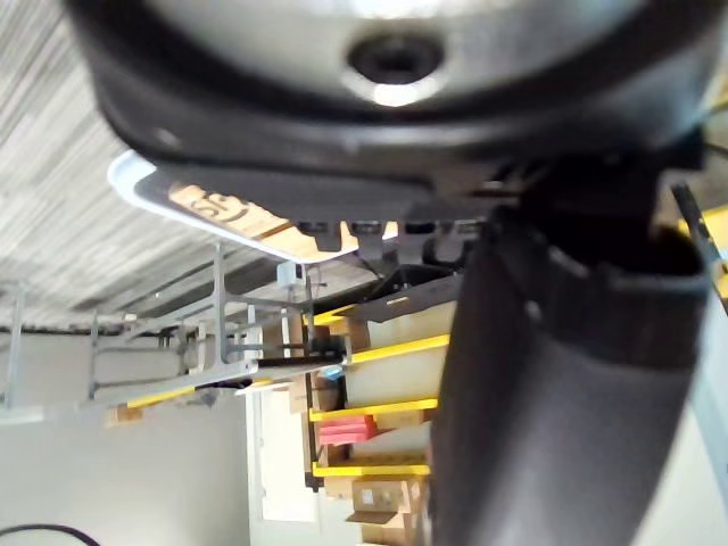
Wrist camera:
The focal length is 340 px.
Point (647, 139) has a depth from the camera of 5 centimeters.
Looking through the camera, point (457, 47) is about 4 centimeters away.
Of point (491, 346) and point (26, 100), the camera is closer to point (491, 346).
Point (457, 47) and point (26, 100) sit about 133 centimeters from each other.
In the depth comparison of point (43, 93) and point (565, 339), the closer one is point (565, 339).
